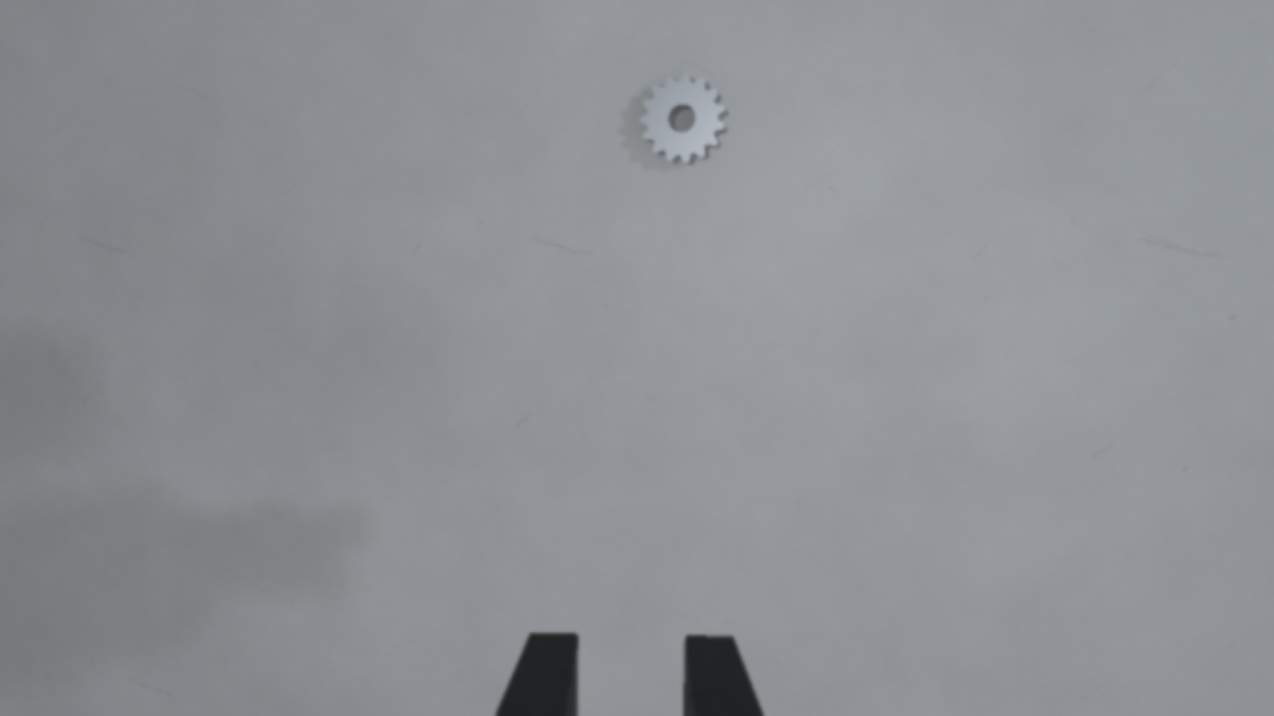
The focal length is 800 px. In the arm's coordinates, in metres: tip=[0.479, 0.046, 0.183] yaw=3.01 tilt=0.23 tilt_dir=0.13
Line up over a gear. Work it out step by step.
Gear: at (669, 110)
Where the gripper would land: (734, 429)
Gap right in the image ≈ -0.025 m
Gap up in the image ≈ 0.115 m
Image right, in the arm's axes = (cos(yaw), sin(yaw)) = (cos(3.01), sin(3.01)) = (-0.991, 0.131)
Image up, in the arm's axes = (-sin(yaw), cos(yaw)) = (-0.131, -0.991)
Move = gap right * image right + gap up * image up = -0.025 * (-0.991, 0.131) + 0.115 * (-0.131, -0.991) = (0.010, -0.117) m
Goal = tip + move = (0.479, 0.046) + (0.010, -0.117) = (0.489, -0.071) m
Length of the move = sqrt(0.010^2 + (-0.117)^2) = 0.117 m
Lined up already (within 0.02 m)? 0.117 >= 0.02, so no
